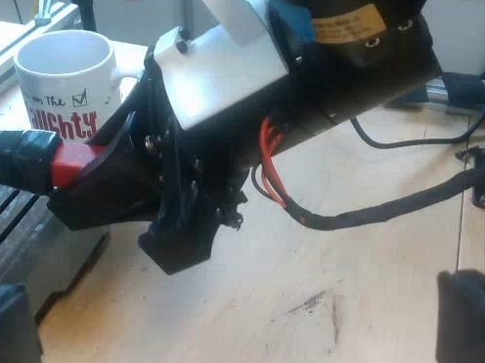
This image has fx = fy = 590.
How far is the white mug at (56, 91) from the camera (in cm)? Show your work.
Real size ≈ 9.6 cm
Endpoints: (30, 121), (105, 38)
Size in pixels = √((105 − 30)² + (121 − 38)²) = 112 px
Depth = focal length × real size / size in pixels = 590 × 9.6 / 112 = 50.6 cm
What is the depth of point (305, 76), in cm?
23.4
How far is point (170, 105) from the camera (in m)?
0.253
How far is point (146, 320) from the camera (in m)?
0.397
